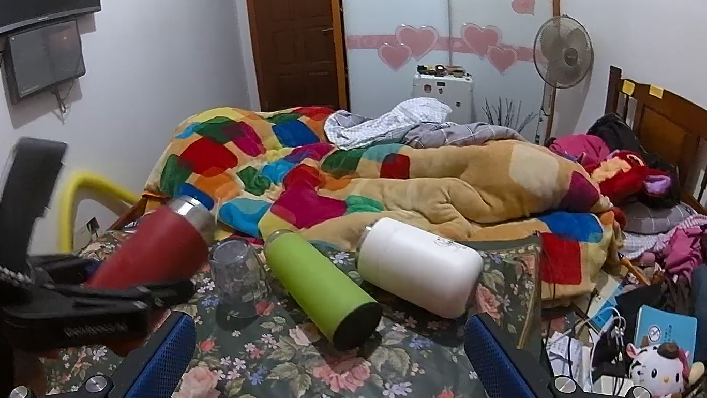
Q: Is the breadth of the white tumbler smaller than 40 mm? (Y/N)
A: N
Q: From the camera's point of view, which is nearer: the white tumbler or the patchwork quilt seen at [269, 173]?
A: the white tumbler
